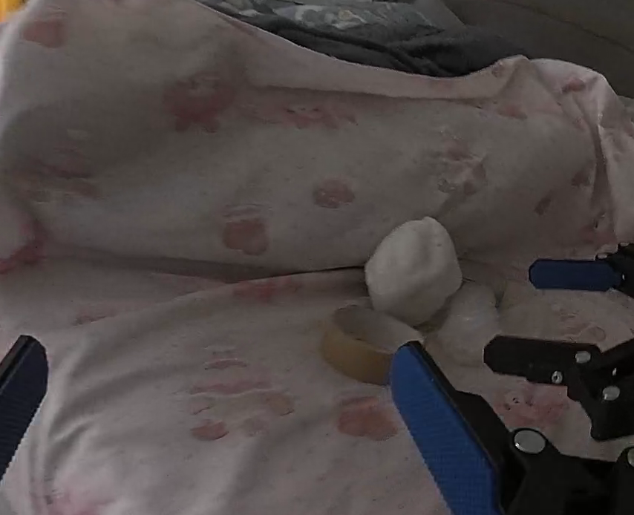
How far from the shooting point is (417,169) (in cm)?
32.2

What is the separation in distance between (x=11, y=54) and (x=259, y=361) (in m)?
0.229

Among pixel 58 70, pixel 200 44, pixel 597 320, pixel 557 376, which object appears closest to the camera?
pixel 557 376

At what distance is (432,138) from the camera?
0.336m

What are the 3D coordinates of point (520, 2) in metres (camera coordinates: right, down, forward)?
(0.936, -1.036, 1.607)

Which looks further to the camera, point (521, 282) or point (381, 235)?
point (521, 282)

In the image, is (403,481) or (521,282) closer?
(403,481)

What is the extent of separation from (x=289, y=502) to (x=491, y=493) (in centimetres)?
12.0

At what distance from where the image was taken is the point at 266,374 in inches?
8.91

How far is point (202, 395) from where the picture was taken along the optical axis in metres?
0.208

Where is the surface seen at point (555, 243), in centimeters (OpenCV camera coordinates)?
(24.3, -0.8, 41.7)

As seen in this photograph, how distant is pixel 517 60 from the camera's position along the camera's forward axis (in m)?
0.417

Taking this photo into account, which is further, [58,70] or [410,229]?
[410,229]

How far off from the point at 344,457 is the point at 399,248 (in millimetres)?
129

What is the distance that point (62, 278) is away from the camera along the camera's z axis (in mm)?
259

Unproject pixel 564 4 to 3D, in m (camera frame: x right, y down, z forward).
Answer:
(1.110, -0.994, 1.503)

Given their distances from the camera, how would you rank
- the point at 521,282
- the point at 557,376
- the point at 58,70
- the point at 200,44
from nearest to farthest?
1. the point at 557,376
2. the point at 58,70
3. the point at 200,44
4. the point at 521,282

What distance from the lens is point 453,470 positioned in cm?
8.9

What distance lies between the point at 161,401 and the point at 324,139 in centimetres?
20.5

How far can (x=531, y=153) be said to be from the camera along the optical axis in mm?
356

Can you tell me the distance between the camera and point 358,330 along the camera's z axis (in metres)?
0.253

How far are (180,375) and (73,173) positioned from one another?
0.455 ft

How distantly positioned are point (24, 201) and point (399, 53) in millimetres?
406
